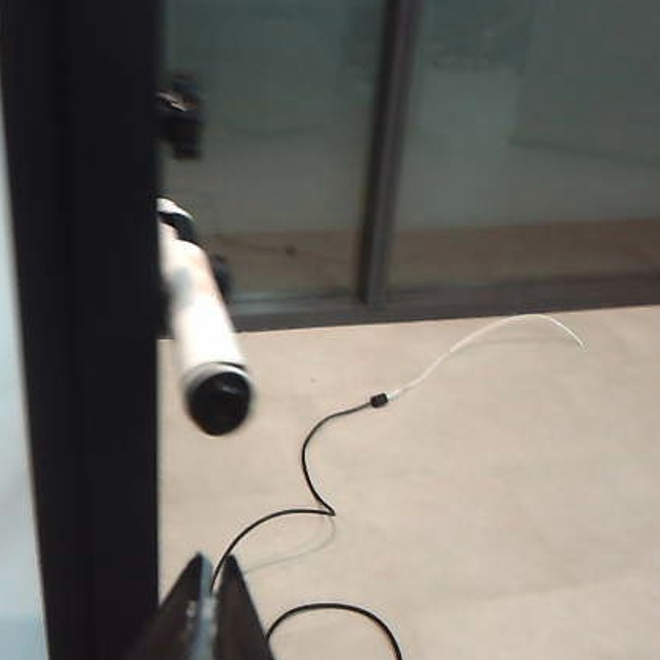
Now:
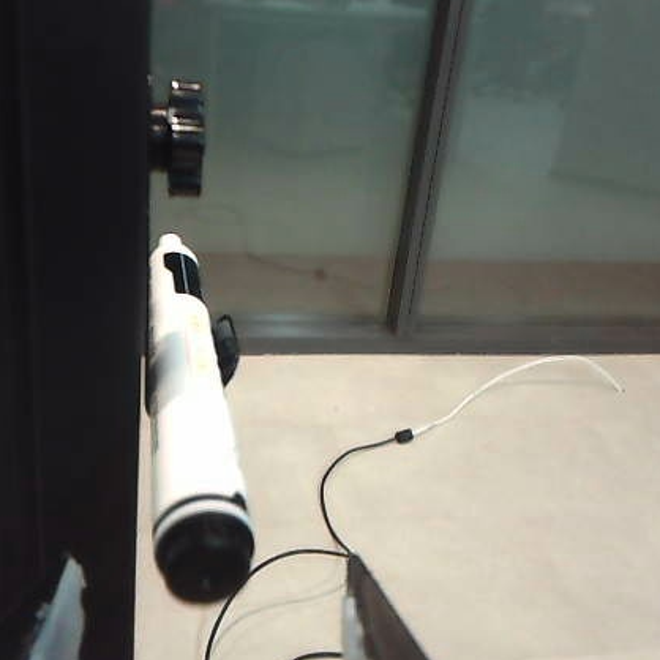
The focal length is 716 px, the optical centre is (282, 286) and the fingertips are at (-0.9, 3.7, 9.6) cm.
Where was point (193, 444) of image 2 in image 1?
[205, 333]
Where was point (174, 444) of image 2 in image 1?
[191, 333]
